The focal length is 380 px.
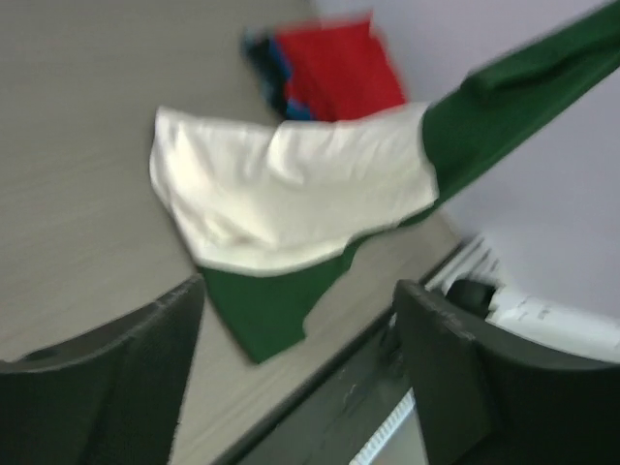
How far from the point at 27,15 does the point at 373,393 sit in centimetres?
67.1

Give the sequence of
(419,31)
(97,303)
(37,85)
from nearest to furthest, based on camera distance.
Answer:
1. (97,303)
2. (37,85)
3. (419,31)

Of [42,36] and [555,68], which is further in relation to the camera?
[42,36]

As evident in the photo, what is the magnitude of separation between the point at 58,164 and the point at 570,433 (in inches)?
20.11

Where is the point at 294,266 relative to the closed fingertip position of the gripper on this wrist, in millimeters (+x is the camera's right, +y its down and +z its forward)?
(-19, 27, 387)

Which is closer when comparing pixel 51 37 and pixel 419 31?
pixel 51 37

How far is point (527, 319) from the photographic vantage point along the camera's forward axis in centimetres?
50.1

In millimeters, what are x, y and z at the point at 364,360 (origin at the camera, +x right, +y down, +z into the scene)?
(80, 187, 563)

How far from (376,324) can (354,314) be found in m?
0.043

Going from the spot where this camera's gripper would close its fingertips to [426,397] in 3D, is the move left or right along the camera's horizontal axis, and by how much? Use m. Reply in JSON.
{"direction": "right", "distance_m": 0.036}

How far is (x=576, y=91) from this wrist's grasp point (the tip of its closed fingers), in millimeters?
279

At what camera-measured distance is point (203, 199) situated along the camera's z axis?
0.494 metres

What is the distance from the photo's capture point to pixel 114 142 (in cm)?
47.3

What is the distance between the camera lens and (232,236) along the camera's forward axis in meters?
0.502

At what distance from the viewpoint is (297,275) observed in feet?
1.773

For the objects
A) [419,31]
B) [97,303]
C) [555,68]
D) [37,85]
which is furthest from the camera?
[419,31]

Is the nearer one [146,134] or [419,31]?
[146,134]

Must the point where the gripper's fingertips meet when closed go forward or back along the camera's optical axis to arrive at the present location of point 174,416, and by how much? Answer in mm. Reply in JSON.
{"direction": "back", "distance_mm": 42}

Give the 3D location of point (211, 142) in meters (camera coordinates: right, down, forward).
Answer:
(-0.134, -0.124, 0.514)

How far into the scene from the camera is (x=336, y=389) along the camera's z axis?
20.55 inches

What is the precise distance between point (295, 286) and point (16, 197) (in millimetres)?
341

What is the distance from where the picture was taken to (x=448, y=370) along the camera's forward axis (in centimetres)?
9.1

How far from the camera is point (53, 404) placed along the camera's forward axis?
56mm

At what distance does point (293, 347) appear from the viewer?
1.686 feet

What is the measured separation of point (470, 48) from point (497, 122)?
0.493m

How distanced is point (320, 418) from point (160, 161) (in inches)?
15.56

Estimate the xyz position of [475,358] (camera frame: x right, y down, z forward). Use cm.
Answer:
(3.3, 2.5, 7.6)
